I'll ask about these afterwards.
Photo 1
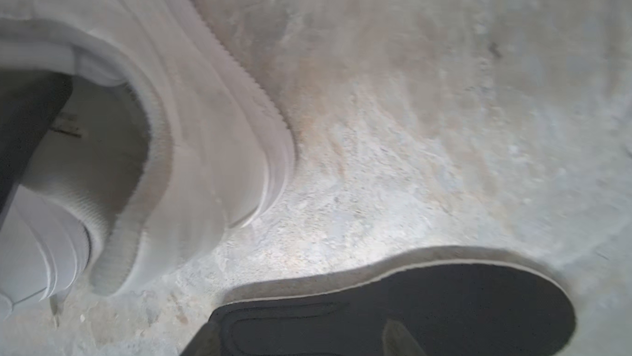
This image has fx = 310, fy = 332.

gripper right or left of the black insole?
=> Left
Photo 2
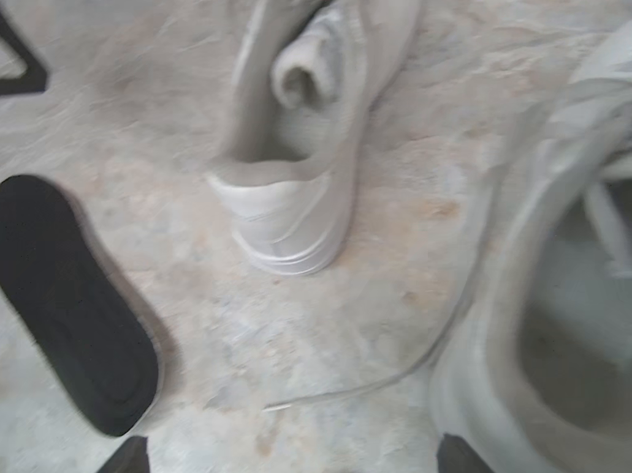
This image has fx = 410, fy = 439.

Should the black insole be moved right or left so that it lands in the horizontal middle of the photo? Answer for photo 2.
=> Right
